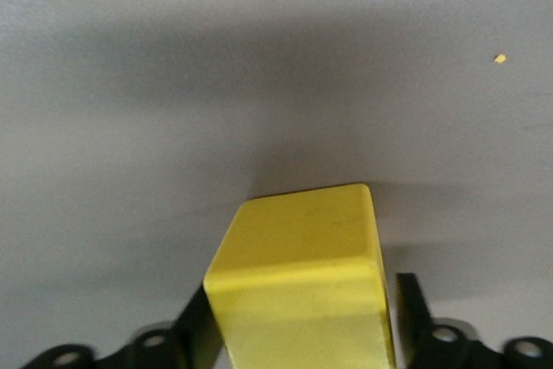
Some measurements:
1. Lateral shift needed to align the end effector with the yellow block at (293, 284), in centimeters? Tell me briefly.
For the yellow block at (293, 284): 0.2 cm left.
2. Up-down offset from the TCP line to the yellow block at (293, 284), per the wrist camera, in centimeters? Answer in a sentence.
Go 2.5 cm up.
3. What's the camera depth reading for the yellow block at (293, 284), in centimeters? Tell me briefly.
Somewhere near 11.7 cm.
